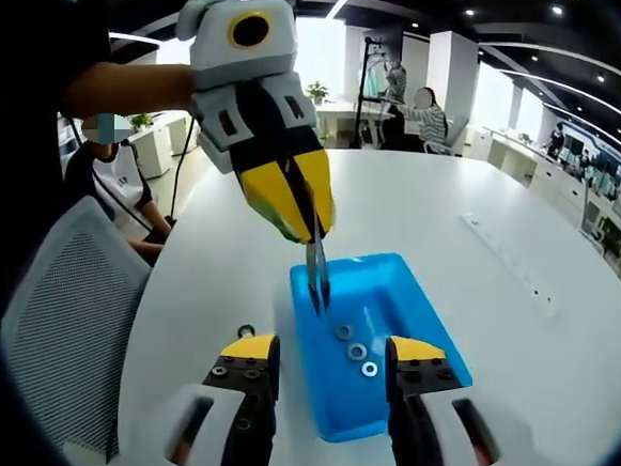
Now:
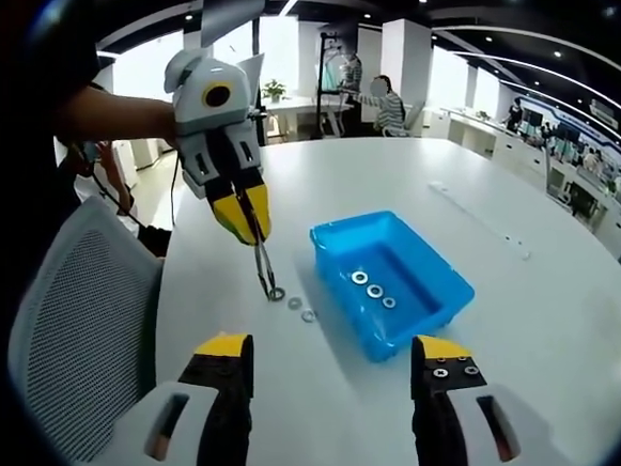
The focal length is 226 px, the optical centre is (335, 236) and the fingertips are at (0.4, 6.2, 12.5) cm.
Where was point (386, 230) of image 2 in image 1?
[390, 275]
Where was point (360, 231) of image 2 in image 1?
[357, 274]
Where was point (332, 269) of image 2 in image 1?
[309, 322]
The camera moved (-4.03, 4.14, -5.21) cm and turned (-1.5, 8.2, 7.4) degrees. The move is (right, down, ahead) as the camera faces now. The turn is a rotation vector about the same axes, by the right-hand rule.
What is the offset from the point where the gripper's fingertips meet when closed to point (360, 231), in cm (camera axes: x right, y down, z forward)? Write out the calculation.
Same point in image 1: (357, 274)
Lens distortion: small
With the camera's turn undone = (357, 274) rotated by (1.5, -8.2, -7.4) degrees = (329, 267)
Shift in y = 267 - 231 = 36 px
Pixels from centre = 267 - 236 = 31 px
Depth = (focal length * move down - pixels from centre * move ahead) / shift = (226 * 4.14 - 31 * (-5.21)) / 36 = (935.64 - (-161.51)) / 36 = 1097.15 / 36 = 30.5 cm
Right of the camera ~ 3.5 cm
Down from the camera ~ -0.8 cm
From the fingertips = (right, down, depth) - fingertips = (3.5, -0.8, 30.5) - (0.4, 6.2, 12.5) = (3.1, -7.0, 18.0) cm
Between the fingers? no
